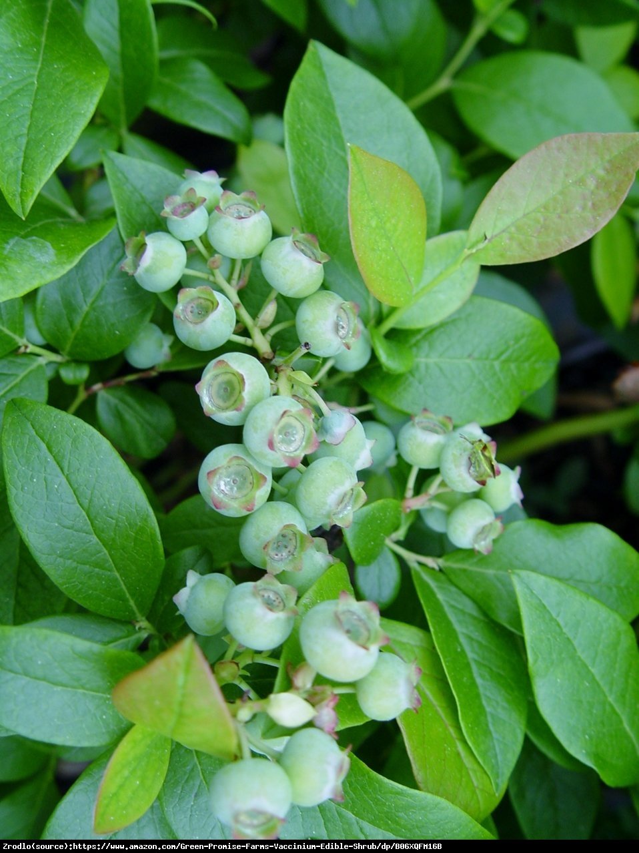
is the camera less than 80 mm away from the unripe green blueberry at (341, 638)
Nope

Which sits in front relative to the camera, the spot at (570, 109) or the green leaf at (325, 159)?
The green leaf at (325, 159)

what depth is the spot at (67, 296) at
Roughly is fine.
189 mm

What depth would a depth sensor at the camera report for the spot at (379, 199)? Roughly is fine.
172 mm

